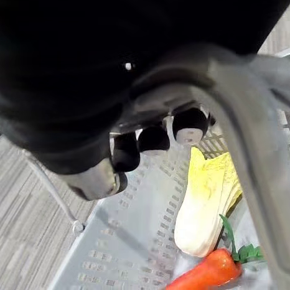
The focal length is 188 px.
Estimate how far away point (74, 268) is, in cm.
22.5
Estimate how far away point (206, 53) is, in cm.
5.6
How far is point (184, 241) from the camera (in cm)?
30.3
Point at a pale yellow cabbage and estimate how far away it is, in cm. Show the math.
Position in the image: (205, 197)
Edge pixels: (184, 198), (230, 208)
Size in pixels = √((230 - 184)² + (208 - 198)²) = 47 px
True size ≈ 7.9 cm
Depth = focal length × true size / size in pixels = 188 × 7.9 / 47 = 31.6 cm
